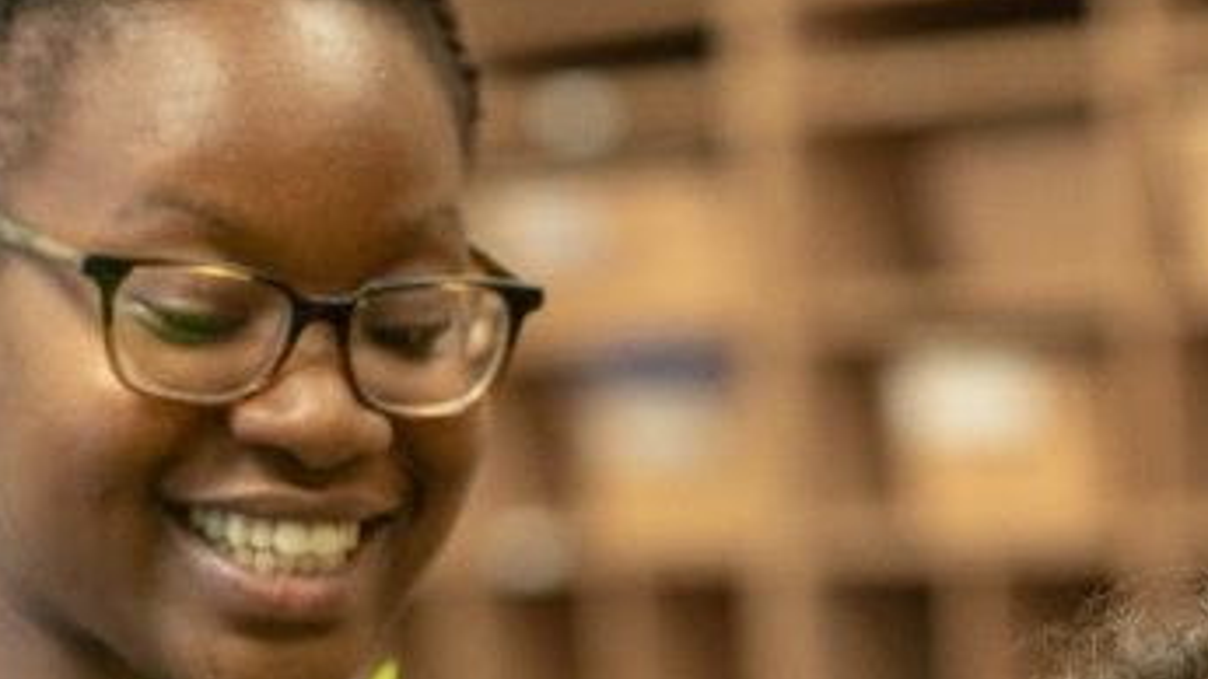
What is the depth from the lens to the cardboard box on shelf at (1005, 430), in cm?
600.0
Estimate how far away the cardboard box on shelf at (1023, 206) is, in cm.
600.0
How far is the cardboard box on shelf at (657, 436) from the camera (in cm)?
635.2
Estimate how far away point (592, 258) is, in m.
6.309
